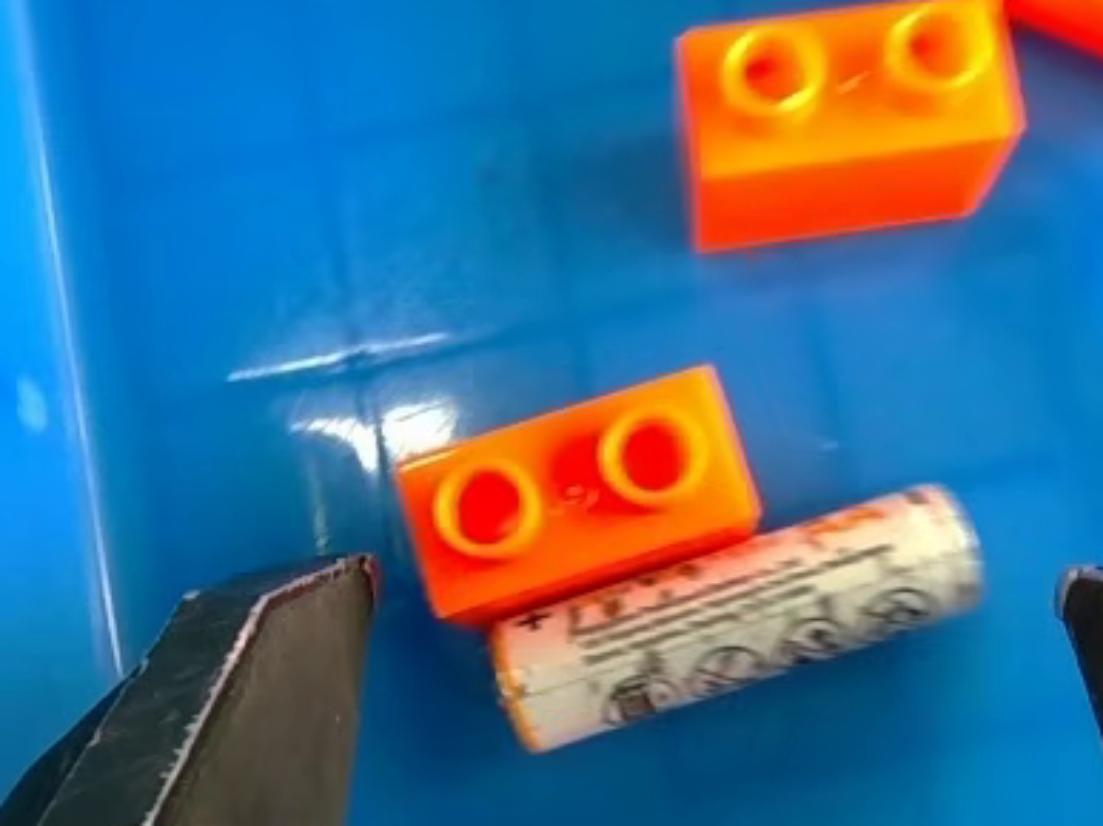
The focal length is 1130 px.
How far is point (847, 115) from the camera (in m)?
0.116
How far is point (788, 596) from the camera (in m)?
0.113
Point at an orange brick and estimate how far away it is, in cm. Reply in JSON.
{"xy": [847, 118], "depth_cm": 11.5}
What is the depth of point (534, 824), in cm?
12.6
